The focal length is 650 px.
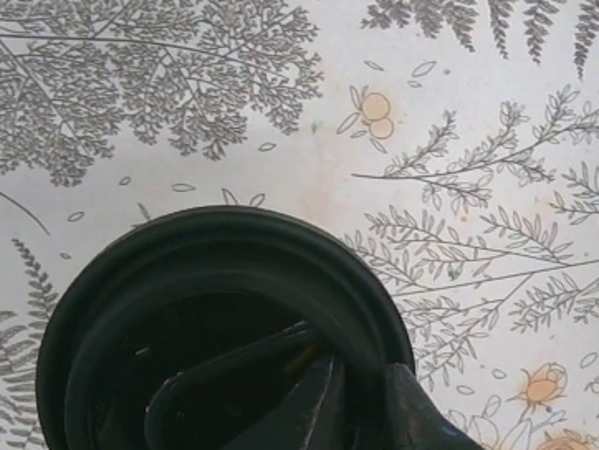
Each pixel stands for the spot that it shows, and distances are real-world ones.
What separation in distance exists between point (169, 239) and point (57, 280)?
0.103 metres

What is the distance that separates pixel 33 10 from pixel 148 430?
0.478ft

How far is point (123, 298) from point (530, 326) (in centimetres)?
17.0

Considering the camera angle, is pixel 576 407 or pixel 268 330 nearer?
pixel 268 330

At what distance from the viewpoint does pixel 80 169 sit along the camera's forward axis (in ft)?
0.768

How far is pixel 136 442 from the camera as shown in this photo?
158 mm

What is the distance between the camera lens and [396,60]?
234 mm

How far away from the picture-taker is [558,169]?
24.4cm

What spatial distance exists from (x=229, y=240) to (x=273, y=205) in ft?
0.283

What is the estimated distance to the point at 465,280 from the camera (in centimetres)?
24.9

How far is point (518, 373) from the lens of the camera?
0.843 feet

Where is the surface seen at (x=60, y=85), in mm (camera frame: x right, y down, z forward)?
(-78, -45, 230)

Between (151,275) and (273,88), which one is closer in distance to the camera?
(151,275)

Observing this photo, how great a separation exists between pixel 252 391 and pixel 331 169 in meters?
0.104

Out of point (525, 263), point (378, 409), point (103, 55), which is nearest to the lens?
point (378, 409)

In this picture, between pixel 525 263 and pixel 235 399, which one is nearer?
pixel 235 399

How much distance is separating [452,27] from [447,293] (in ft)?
0.321

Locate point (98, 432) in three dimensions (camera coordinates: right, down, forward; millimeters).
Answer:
(-48, 50, 157)

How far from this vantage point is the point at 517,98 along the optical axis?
0.239 m

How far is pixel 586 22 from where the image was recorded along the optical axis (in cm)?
23.6

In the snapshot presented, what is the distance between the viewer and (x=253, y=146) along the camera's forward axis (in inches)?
9.30

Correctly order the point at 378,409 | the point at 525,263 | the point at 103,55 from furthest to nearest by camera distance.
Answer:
the point at 525,263, the point at 103,55, the point at 378,409

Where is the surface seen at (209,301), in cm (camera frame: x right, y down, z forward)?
(-2.1, 1.8, 15.4)
